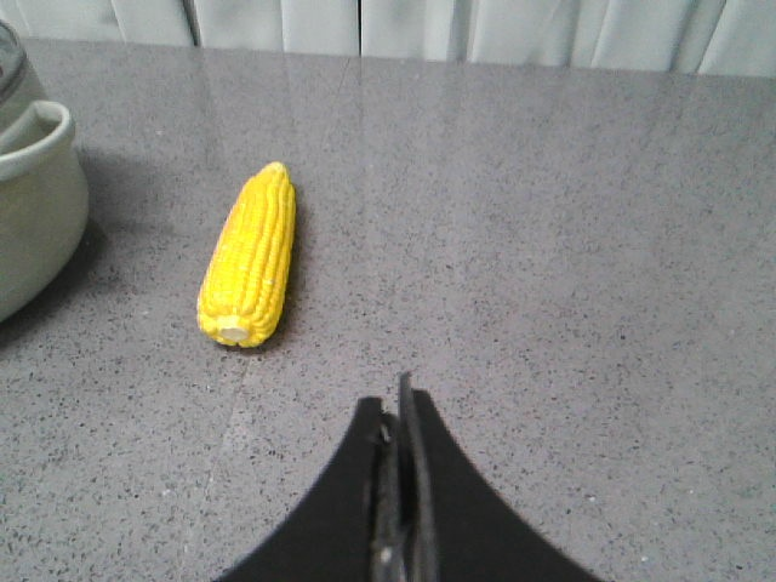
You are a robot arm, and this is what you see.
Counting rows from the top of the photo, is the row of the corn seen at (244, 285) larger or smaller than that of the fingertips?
The row number is smaller for the corn seen at (244, 285).
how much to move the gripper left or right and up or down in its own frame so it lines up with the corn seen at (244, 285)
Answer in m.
Move the gripper 0.089 metres to the left and 0.060 metres down.
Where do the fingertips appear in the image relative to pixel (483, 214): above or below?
In the image, the fingertips are below pixel (483, 214).
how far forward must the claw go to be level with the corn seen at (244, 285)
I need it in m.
About 0.236 metres.
